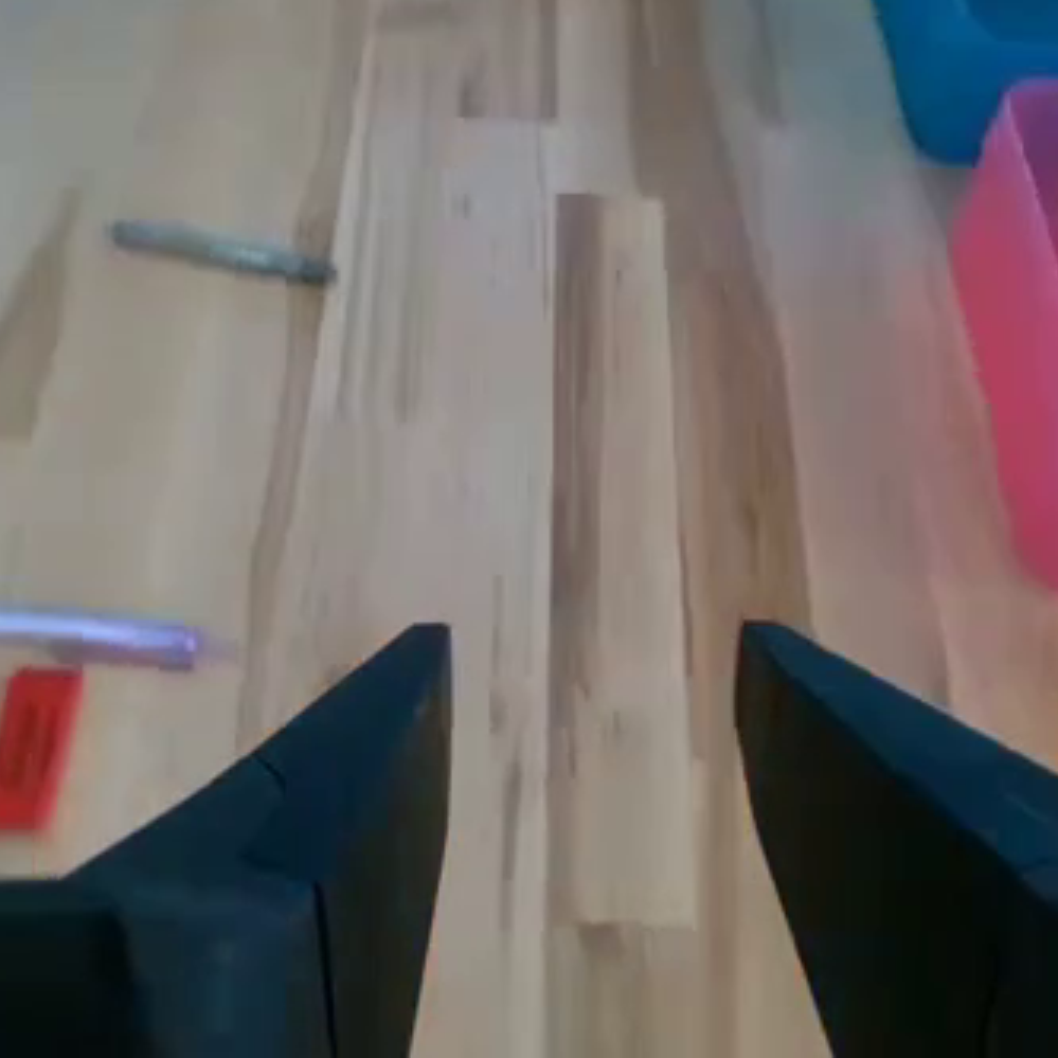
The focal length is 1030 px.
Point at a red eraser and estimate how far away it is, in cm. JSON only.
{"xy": [39, 703], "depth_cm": 31.0}
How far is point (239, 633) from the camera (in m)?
0.33
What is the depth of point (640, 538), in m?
0.35
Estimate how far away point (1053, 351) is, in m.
0.34
